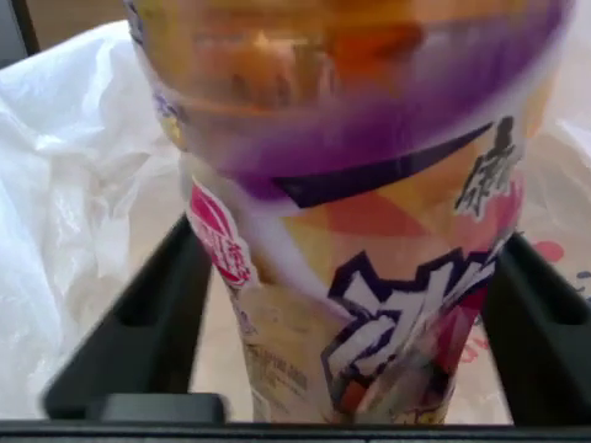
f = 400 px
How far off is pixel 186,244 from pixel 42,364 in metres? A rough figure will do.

Straight line: 0.04 meters.

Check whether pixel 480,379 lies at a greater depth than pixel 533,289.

yes

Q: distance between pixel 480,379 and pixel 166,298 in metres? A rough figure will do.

Roughly 0.15 meters in a straight line.

